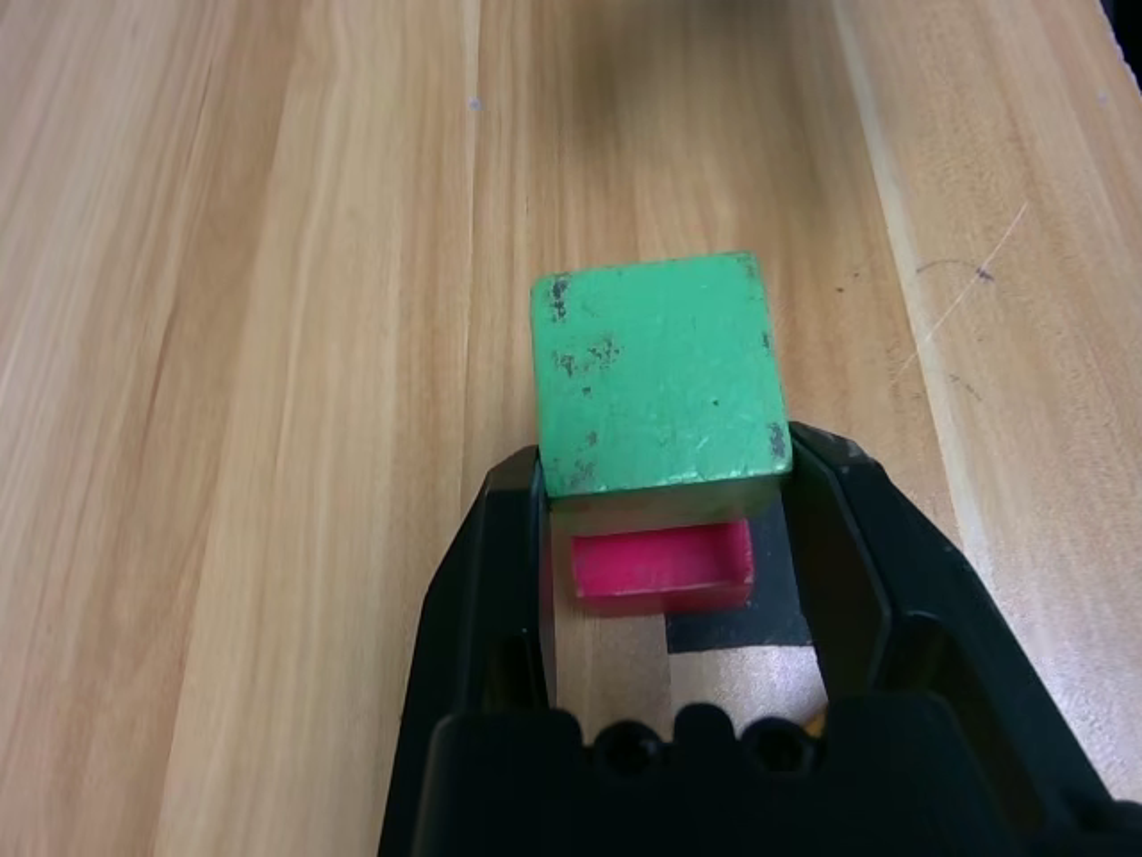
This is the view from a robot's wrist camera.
the green block near (664,427) width: 0.04 meters
greater camera distance (the green block near (664,427), the red block near (687,570)): the red block
